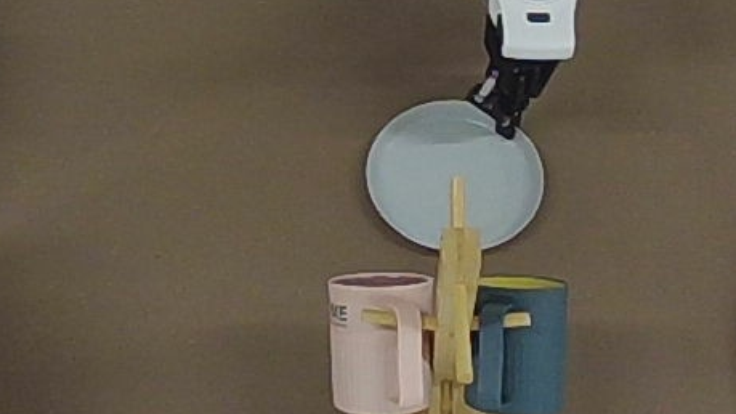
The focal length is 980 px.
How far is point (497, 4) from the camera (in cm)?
90.3
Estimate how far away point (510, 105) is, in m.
1.03
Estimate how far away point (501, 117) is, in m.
1.02
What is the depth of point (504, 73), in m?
0.98
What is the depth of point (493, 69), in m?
0.98
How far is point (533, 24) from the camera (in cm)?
88.8
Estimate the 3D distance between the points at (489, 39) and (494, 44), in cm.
0.7
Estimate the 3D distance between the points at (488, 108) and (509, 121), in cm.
7.5
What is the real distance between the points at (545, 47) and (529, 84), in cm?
14.4
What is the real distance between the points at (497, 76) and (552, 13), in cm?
11.2
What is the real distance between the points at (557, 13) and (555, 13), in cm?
0.1
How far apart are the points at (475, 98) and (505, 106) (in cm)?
6.6
